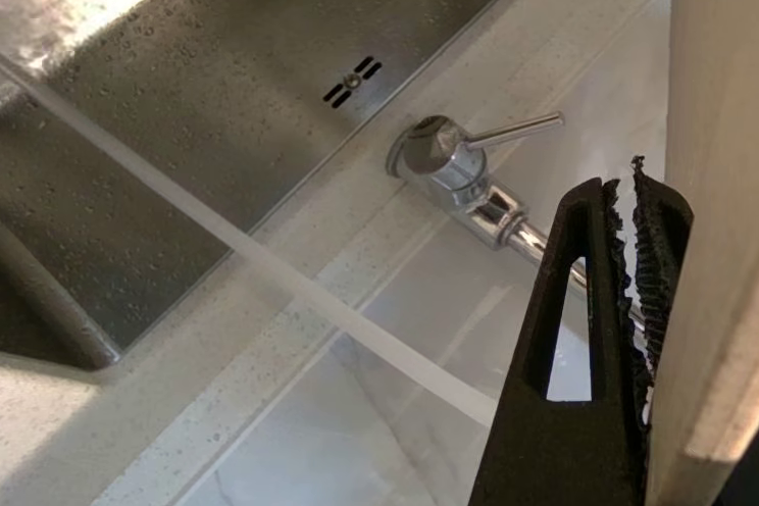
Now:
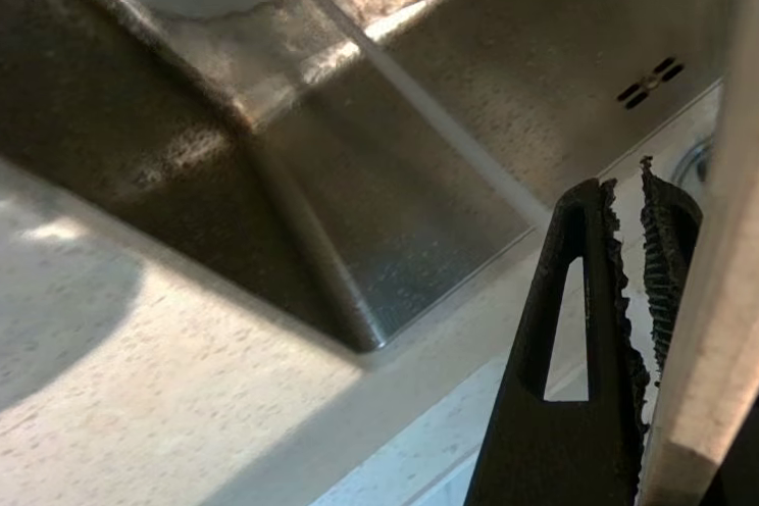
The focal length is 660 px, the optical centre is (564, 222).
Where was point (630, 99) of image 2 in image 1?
[336, 98]
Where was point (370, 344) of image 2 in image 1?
[105, 360]
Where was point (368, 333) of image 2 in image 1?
[101, 349]
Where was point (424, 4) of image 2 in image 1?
[117, 16]
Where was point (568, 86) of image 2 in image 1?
[275, 90]
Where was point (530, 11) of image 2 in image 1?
[230, 19]
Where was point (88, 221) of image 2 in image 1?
out of view
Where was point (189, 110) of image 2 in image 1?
out of view
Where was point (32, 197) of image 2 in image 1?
out of view
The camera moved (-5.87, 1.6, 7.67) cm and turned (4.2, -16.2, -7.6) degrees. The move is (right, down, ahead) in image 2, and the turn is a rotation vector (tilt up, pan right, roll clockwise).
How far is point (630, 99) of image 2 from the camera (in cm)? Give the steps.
In image 1: (336, 98)
Lens distortion: small
With the camera's turn undone = (336, 98) rotated by (-4.2, 16.2, 7.6) degrees = (546, 137)
Disparity in x = 546 − 630 = -84 px
Pixels from centre = 546 − 564 = -18 px
Depth = (focal length × move right − pixels from centre × move ahead) / disparity = (660 × (-5.87) − (-18) × 7.67) / (-84) = (-3874.2 − (-138.06)) / (-84) = -3736.14 / (-84) = 44.5 cm
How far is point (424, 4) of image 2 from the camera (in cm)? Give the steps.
In image 1: (117, 16)
Lens distortion: small
With the camera's turn undone = (117, 16) rotated by (-4.2, 16.2, 7.6) degrees = (379, 53)
Disparity in y = 53 − 4 = 49 px
Pixels from centre = 53 − 222 = -169 px
Depth = (focal length × move down − pixels from centre × move ahead) / disparity = (660 × 1.6 − (-169) × 7.67) / 49 = (1056 − (-1296.23)) / 49 = 2352.23 / 49 = 48.0 cm
